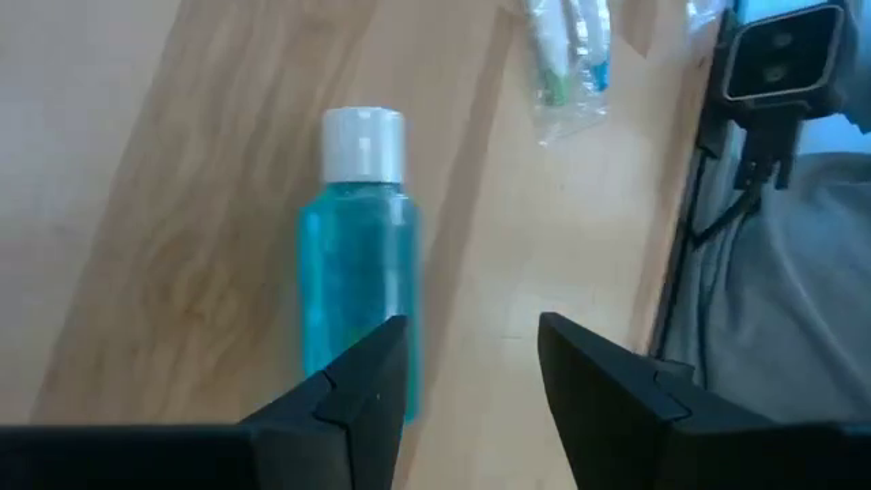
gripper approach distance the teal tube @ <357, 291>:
0.9 centimeters
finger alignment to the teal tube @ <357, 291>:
left: 3.2 centimeters, up: 0.5 centimeters
